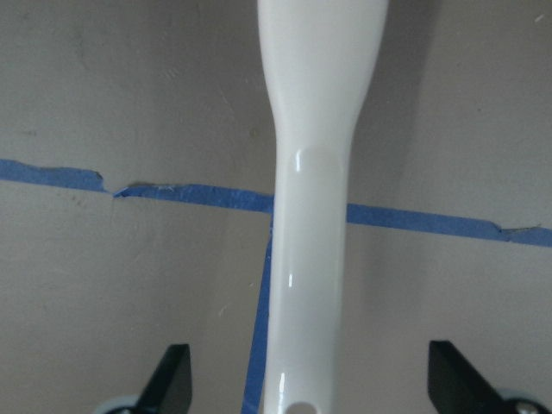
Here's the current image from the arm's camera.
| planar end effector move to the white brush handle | right by 0.0 cm, up by 10.9 cm |
